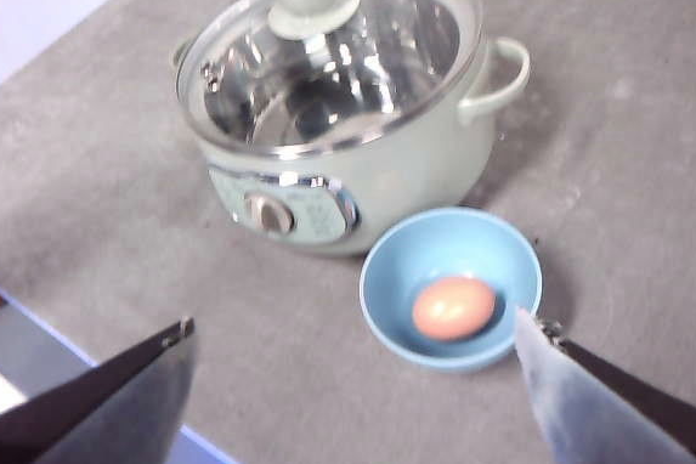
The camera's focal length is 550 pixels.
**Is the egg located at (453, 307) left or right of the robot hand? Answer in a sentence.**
In the photo, the egg located at (453, 307) is found to the right of the gripper.

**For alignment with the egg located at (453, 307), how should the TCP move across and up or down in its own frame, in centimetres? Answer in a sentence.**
The alignment correction needed for the egg located at (453, 307) in the gripper frame is 6.3 centimetres right and 11.3 centimetres down.

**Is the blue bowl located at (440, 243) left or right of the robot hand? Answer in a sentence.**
In the photo, the blue bowl located at (440, 243) is found to the right of the gripper.

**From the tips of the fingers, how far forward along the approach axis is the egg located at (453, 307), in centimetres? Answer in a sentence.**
Ignoring sideways offset, the egg located at (453, 307) is ahead of the fingertips along the approach axis by 21.1 centimetres.

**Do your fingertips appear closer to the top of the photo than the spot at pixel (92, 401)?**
Yes.

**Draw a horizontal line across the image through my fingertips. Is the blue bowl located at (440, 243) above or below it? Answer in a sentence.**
The blue bowl located at (440, 243) appears above the fingertips in the image.

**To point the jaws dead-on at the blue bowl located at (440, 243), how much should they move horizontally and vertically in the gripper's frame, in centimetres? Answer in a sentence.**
The alignment correction needed for the blue bowl located at (440, 243) in the gripper's frame is 6.0 centimetres right and 8.8 centimetres down.

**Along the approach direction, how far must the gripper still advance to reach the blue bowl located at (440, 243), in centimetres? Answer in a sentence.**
The blue bowl located at (440, 243) lies ahead of the gripper tips, along the gripper axis, by 26.3 centimetres.

